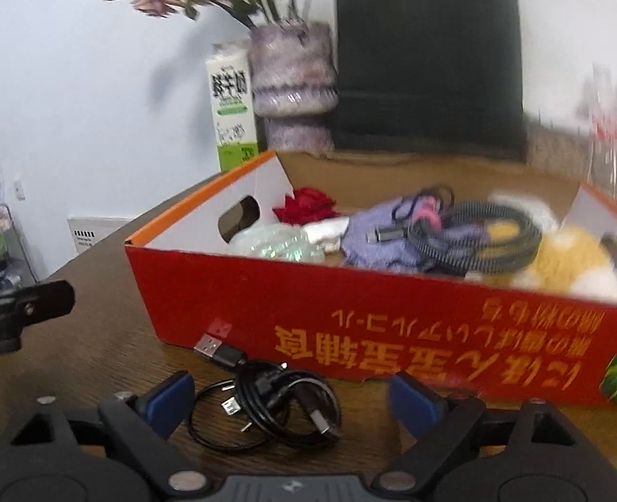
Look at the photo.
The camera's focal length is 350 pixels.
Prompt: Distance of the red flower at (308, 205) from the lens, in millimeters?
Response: 314

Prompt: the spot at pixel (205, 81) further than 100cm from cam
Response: no

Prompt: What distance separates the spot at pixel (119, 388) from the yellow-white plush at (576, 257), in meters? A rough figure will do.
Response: 0.29

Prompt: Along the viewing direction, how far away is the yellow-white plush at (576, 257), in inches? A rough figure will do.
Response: 7

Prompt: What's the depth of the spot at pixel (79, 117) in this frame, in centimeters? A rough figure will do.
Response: 82

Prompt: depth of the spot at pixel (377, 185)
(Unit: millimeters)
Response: 348

